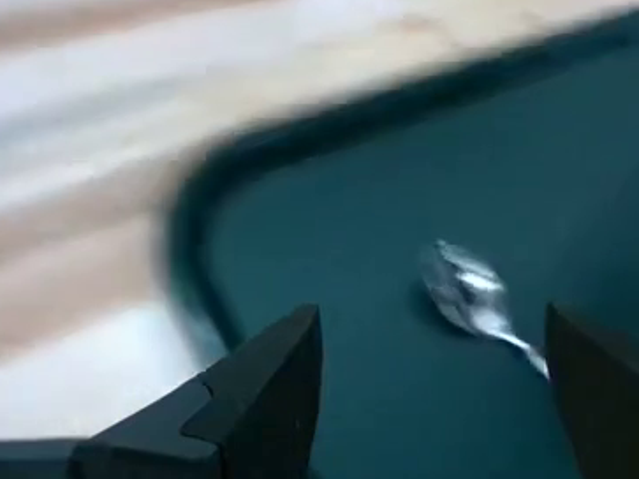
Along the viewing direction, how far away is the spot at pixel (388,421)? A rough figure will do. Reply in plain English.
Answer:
Looking through the camera, the spot at pixel (388,421) is about 27 centimetres away.
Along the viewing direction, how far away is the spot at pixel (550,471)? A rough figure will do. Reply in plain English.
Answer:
Looking through the camera, the spot at pixel (550,471) is about 27 centimetres away.
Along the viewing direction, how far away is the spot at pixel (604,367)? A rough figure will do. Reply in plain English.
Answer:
Looking through the camera, the spot at pixel (604,367) is about 8 centimetres away.
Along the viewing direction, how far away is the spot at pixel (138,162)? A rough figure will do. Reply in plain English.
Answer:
Looking through the camera, the spot at pixel (138,162) is about 32 centimetres away.
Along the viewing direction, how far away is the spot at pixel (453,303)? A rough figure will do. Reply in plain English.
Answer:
Looking through the camera, the spot at pixel (453,303) is about 30 centimetres away.
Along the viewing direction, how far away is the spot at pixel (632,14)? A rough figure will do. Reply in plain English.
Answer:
Looking through the camera, the spot at pixel (632,14) is about 42 centimetres away.
